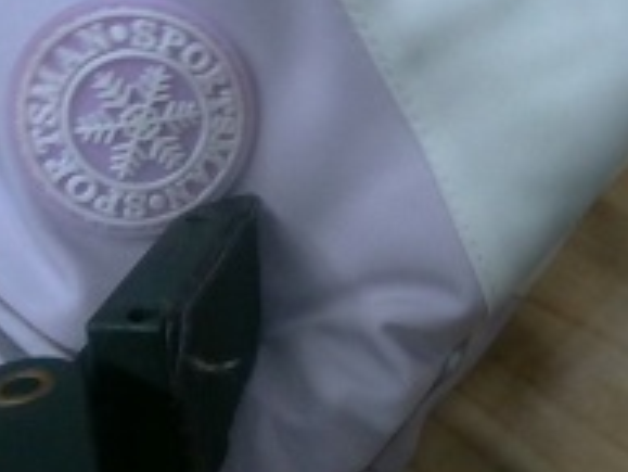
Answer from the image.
> Tell me the distance from the viewpoint to the round snowflake badge at (131, 115). Report lengths in mm. Roughly is fine.
Approximately 90 millimetres
> So how far away from us is the surface at (248, 27) in this picture (mm)? Roughly is fine.
Approximately 88 millimetres
> Depth estimate for the surface at (314, 333), please. Report lengths in mm. Roughly is fine.
Approximately 94 millimetres
> Tell me how far into the scene the surface at (414, 56) sits, measured from the camera. Report lengths in mm. Roughly is fine.
Approximately 89 millimetres
> How far is the round snowflake badge at (131, 115) away from the surface at (314, 333) (mm)? Roughly is fine.
Approximately 36 millimetres
